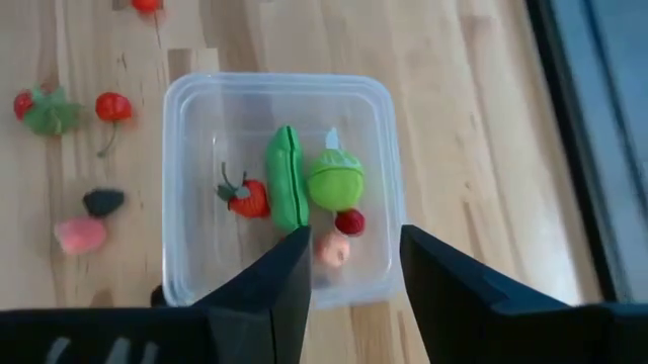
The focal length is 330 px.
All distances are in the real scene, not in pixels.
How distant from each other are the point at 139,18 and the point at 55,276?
230mm

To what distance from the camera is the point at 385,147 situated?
0.328m

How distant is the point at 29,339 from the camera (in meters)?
0.036

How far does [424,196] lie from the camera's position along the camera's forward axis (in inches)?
12.89

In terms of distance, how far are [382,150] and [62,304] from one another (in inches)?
11.68

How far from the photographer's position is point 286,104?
0.312 m

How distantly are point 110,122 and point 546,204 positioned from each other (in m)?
0.436

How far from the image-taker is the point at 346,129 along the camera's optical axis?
1.054 ft

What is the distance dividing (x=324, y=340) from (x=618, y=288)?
328mm

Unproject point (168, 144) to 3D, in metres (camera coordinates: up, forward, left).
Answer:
(0.034, 0.279, 0.139)

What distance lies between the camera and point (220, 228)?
282mm

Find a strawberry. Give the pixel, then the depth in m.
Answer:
(245, 198), 0.260 m

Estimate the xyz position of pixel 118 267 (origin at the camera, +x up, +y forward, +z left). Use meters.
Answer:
(-0.067, 0.261, 0.170)

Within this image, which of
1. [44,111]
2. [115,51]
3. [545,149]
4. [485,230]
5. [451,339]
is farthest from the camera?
[545,149]

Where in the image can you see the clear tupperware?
(377, 152)

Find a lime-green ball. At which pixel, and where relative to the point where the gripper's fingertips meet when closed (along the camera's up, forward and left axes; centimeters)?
(334,180), offset (2.1, 15.6, 0.7)

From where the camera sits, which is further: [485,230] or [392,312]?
[485,230]

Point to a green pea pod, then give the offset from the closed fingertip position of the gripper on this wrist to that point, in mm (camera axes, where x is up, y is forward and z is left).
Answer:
(286, 189), offset (14, 158, 47)

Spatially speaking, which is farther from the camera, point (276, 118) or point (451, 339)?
point (276, 118)

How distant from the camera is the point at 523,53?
0.384m

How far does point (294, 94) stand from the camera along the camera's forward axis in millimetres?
316
